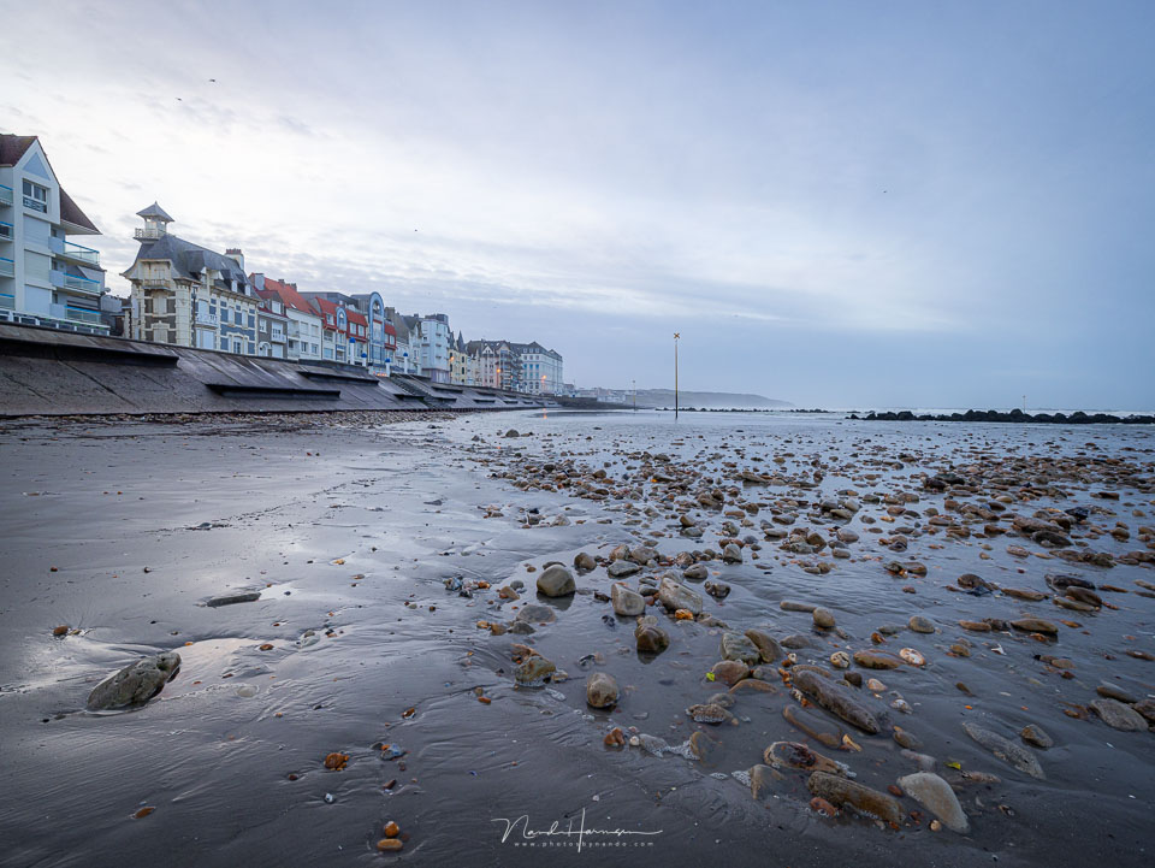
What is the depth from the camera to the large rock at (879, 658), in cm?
348.3
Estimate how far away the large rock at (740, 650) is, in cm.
351.8
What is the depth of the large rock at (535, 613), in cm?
420.7
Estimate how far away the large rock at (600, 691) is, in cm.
294.5
